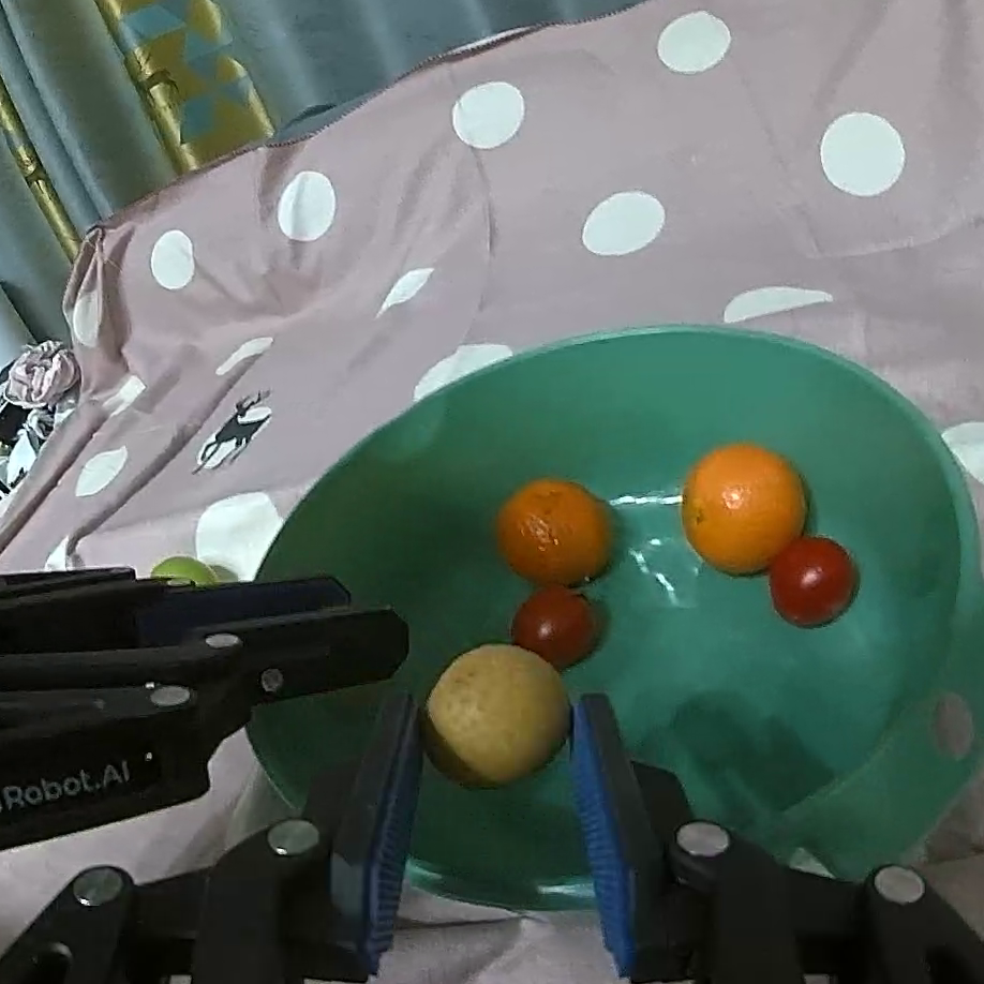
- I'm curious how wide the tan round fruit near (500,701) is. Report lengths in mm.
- Just about 25 mm.
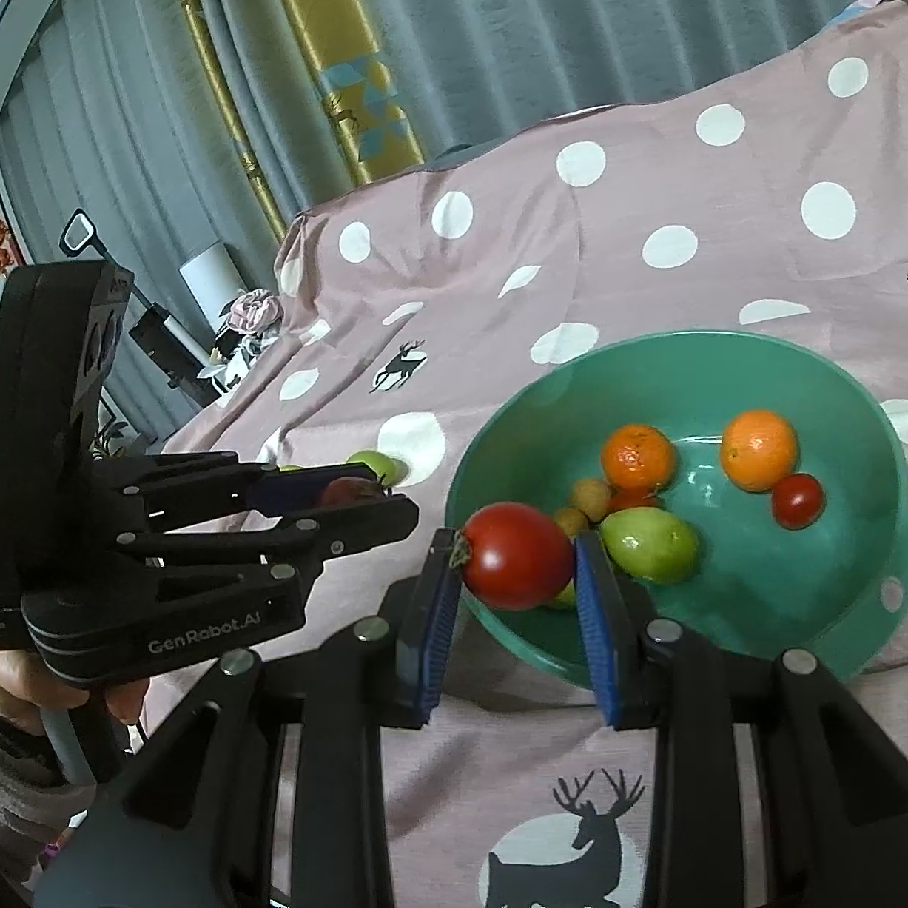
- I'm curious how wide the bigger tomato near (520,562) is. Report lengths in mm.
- Just about 26 mm.
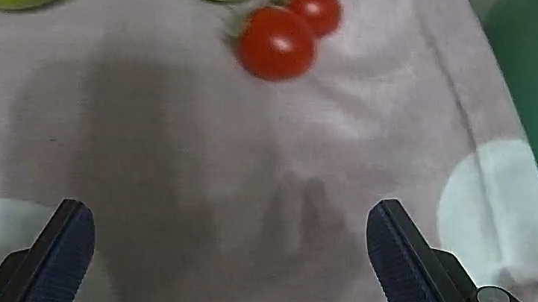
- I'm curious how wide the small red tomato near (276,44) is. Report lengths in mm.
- Just about 31 mm.
